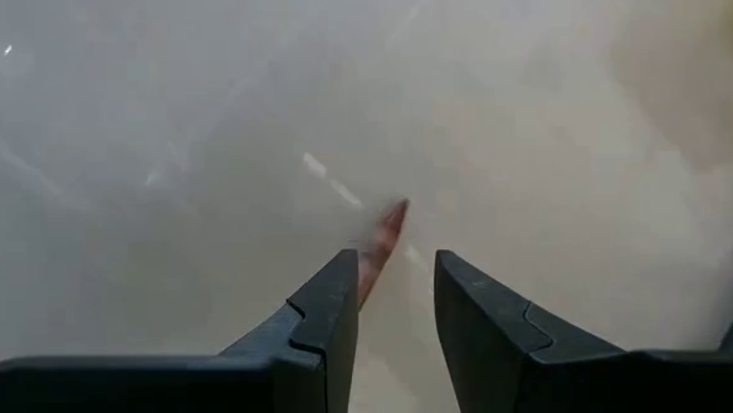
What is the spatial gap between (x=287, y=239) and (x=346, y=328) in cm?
6.4

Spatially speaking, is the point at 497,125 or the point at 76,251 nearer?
the point at 76,251

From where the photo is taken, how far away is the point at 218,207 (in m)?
0.126

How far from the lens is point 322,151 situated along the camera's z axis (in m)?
0.135

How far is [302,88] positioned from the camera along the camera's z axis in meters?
0.132

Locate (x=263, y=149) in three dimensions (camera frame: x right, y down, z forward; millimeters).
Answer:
(-33, -18, 129)

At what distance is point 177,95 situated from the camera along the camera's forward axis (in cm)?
12.2

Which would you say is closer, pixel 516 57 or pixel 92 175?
pixel 92 175

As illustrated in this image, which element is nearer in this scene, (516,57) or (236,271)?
(236,271)

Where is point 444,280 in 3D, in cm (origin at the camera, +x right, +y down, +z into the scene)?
(1.8, 1.7, 9.3)

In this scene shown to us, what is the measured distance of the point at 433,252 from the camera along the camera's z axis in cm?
14.8

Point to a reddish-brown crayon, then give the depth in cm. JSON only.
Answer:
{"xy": [387, 232], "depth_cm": 14.1}

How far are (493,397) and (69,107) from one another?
0.130 m

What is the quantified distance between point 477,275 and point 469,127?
0.077 metres

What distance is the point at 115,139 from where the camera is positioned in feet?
0.385

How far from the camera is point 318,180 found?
0.442 ft

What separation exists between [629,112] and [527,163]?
56mm

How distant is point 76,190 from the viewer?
11.5 cm
